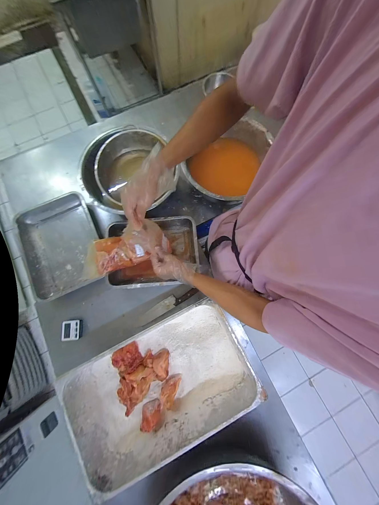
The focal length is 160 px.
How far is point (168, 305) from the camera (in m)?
0.619
